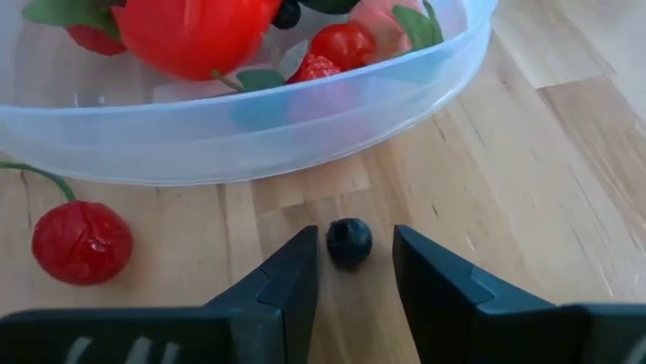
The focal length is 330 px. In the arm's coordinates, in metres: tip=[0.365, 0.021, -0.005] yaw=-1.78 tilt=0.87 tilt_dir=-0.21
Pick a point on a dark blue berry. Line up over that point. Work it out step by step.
Dark blue berry: at (349, 243)
Where the gripper would land: (359, 239)
Gap right in the picture ≈ -0.003 m
Gap up in the picture ≈ -0.003 m
Picture right, in the arm's axes = (cos(yaw), sin(yaw)) = (cos(-1.78), sin(-1.78)) = (-0.208, -0.978)
Picture up, in the arm's axes = (-sin(yaw), cos(yaw)) = (0.978, -0.208)
Move = gap right * picture right + gap up * picture up = -0.003 * (-0.208, -0.978) + (-0.003) * (0.978, -0.208) = (-0.002, 0.004) m
Goal = tip + move = (0.365, 0.021) + (-0.002, 0.004) = (0.363, 0.025) m
Length of the move = sqrt((-0.002)^2 + 0.004^2) = 0.004 m
Already lined up (within 0.02 m)? 0.004 < 0.02, so yes
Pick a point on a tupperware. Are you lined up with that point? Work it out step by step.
Tupperware: at (302, 120)
Where the gripper would land: (359, 239)
Gap right in the picture ≈ -0.017 m
Gap up in the picture ≈ 0.016 m
Picture right, in the arm's axes = (cos(yaw), sin(yaw)) = (cos(-1.78), sin(-1.78)) = (-0.208, -0.978)
Picture up, in the arm's axes = (-sin(yaw), cos(yaw)) = (0.978, -0.208)
Move = gap right * picture right + gap up * picture up = -0.017 * (-0.208, -0.978) + 0.016 * (0.978, -0.208) = (0.019, 0.013) m
Goal = tip + move = (0.365, 0.021) + (0.019, 0.013) = (0.384, 0.034) m
Length of the move = sqrt(0.019^2 + 0.013^2) = 0.023 m
Lined up (within 0.02 m)? 0.023 >= 0.02, so no
